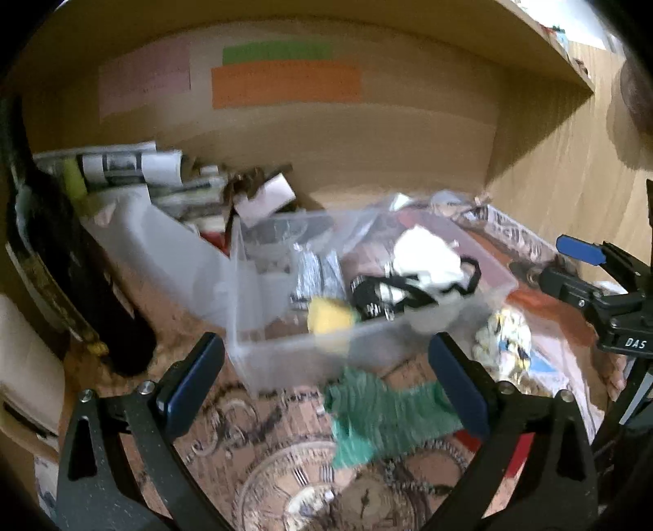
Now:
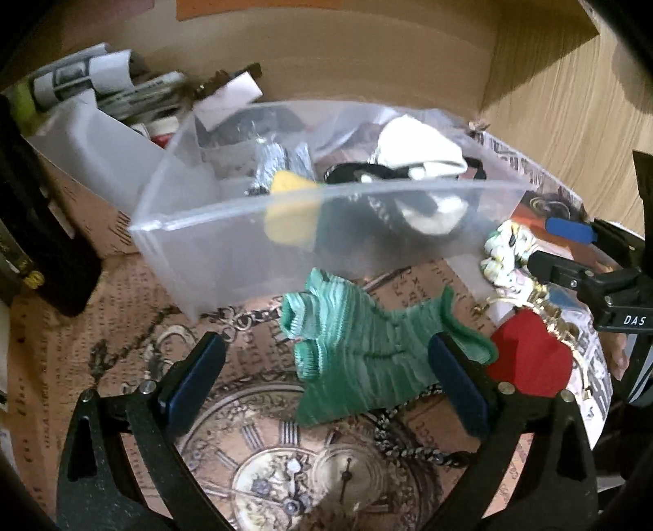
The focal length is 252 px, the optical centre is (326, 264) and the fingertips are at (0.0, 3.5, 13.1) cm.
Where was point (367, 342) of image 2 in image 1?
[381, 416]
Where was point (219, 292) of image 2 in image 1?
[274, 379]
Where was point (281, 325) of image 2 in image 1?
[322, 404]
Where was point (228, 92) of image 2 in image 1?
[266, 195]
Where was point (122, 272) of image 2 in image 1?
[180, 350]
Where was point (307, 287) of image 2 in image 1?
[342, 381]
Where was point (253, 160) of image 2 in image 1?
[289, 257]
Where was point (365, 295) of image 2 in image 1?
[381, 384]
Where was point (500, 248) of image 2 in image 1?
[487, 337]
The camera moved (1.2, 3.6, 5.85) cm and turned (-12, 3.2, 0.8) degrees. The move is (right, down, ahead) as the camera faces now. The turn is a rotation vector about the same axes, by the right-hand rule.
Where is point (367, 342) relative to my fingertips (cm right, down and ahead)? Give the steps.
Match in image 1: (381, 416)
Lens distortion: too large to triangulate
Estimated depth ≈ 11.1 cm
Right of the camera ≈ 1.9 cm
Down from the camera ≈ 3.6 cm
Offset = (right, down, depth) - fingertips = (1.9, 3.6, 11.1) - (0.0, 3.5, 13.1) = (1.9, 0.1, -2.0) cm
Between the fingers? yes
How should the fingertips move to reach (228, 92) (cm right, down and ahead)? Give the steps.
Match in image 1: (266, 195)
Lens distortion: too large to triangulate
Estimated depth ≈ 19.9 cm
Right of the camera ≈ -10.1 cm
Down from the camera ≈ -17.6 cm
Offset = (right, down, depth) - fingertips = (-10.1, -17.6, 19.9) - (0.0, 3.5, 13.1) = (-10.1, -21.1, 6.8) cm
Between the fingers? no
